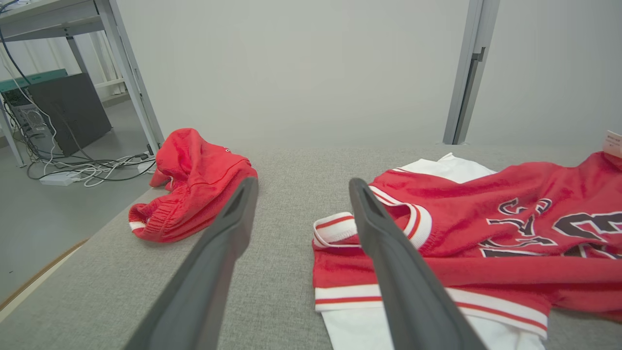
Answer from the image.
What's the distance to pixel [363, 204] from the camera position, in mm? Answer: 88 mm
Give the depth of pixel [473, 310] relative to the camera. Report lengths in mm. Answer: 164 mm
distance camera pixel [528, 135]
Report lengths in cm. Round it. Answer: 66 cm
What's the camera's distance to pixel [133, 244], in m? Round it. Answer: 0.27 m
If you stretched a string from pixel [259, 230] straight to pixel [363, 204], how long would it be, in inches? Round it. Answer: 8 in
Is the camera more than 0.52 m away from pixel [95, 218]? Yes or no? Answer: yes
